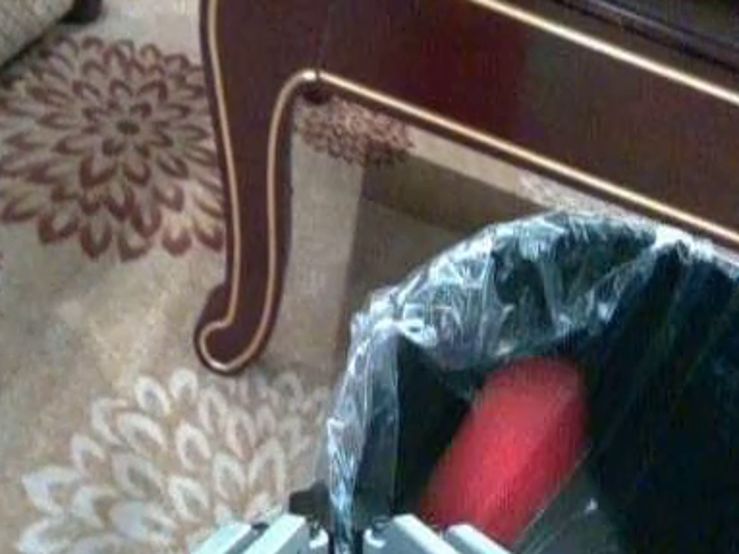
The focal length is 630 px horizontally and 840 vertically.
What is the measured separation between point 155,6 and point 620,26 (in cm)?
111.7

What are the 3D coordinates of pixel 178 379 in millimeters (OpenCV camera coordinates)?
(-232, 93, 738)

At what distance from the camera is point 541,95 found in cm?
59.6

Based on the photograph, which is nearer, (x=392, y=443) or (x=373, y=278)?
(x=392, y=443)

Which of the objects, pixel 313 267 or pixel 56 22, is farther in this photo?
pixel 56 22

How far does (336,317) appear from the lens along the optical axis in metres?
0.902

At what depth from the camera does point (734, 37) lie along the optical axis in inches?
22.15

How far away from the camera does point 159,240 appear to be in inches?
34.99

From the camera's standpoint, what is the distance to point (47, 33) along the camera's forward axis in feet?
3.783

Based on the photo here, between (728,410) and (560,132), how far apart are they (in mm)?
387

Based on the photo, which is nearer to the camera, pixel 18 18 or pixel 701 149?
pixel 701 149

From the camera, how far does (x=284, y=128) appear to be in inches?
24.76

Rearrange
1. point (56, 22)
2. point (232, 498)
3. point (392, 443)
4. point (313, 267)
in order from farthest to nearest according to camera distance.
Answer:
1. point (56, 22)
2. point (313, 267)
3. point (232, 498)
4. point (392, 443)

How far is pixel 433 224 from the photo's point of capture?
114.9 cm

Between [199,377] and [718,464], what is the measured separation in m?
0.606

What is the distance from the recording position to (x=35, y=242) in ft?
2.635

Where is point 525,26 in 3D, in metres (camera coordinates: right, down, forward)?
(0.137, -0.167, 0.572)

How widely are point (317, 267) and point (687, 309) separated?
74.5cm

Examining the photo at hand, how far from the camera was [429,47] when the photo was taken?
0.585 metres

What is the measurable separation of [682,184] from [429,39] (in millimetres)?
262

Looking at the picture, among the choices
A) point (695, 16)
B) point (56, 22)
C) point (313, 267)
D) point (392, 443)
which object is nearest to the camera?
point (392, 443)

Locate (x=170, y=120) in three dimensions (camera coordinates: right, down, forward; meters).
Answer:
(-0.360, -0.213, 1.105)

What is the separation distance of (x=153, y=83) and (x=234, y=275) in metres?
0.601
